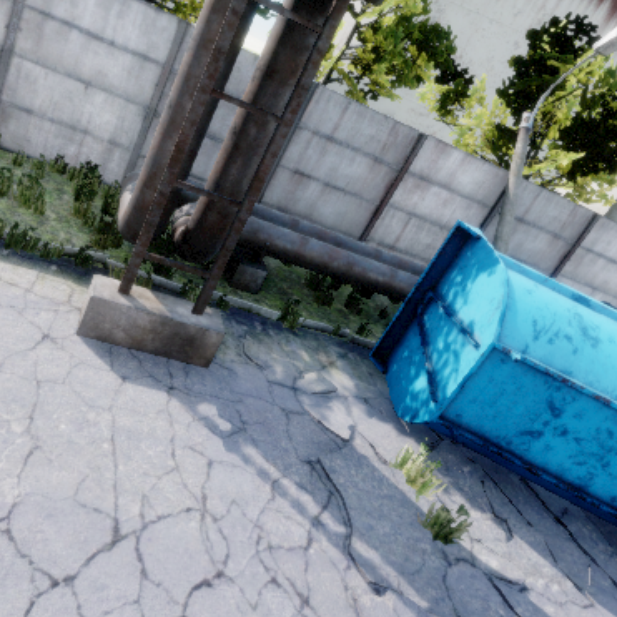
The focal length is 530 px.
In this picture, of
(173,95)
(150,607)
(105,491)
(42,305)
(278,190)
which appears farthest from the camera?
(278,190)

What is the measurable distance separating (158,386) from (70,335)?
4.13ft

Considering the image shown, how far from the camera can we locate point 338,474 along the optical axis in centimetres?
646

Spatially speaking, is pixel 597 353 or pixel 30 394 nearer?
pixel 30 394

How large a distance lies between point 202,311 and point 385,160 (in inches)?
281

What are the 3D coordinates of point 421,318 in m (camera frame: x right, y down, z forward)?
(1.73, 0.11, 8.90)

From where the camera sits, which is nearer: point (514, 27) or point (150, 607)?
point (150, 607)

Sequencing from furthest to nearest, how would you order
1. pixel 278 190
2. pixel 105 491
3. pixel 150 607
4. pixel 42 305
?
1. pixel 278 190
2. pixel 42 305
3. pixel 105 491
4. pixel 150 607

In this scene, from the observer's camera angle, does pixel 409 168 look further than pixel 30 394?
Yes

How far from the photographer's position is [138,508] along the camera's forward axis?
476 cm

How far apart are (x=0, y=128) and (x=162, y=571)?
916cm

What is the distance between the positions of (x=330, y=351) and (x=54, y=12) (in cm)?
800

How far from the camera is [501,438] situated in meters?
7.61

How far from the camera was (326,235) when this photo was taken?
1074cm

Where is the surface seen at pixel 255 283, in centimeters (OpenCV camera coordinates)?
(-101, -49, 964)

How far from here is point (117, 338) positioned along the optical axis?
21.1ft

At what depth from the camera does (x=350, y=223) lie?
1298 centimetres

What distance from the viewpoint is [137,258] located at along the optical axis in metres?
6.20

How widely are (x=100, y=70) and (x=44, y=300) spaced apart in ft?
18.3

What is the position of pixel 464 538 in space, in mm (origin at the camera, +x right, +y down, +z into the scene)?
(1752, 2631, 6858)

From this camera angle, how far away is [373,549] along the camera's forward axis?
5830 mm

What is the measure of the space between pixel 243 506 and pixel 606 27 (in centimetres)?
9435

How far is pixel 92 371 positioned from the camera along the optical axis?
5.88 meters
